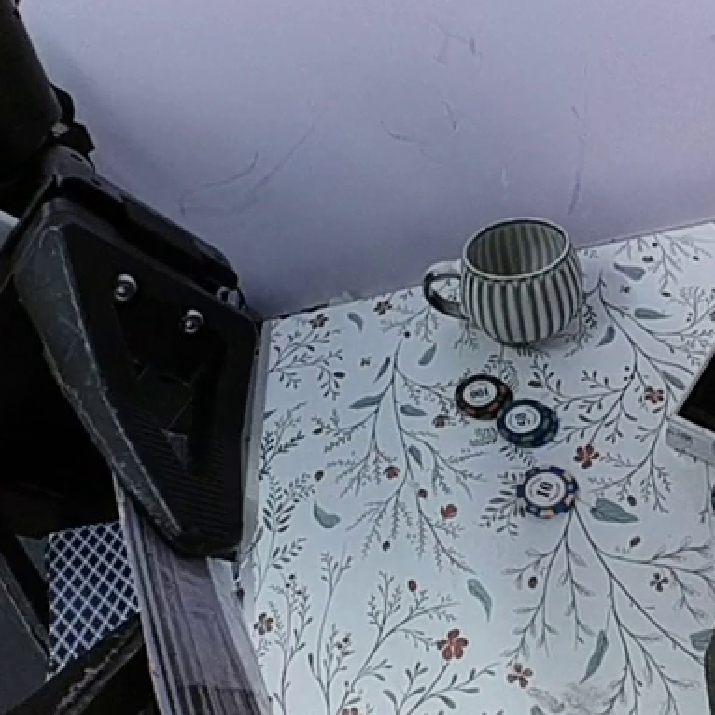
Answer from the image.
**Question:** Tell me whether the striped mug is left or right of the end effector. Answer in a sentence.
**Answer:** It's right for the striped mug.

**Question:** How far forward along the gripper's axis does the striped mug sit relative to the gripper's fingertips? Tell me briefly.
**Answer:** 384 mm along the approach axis.

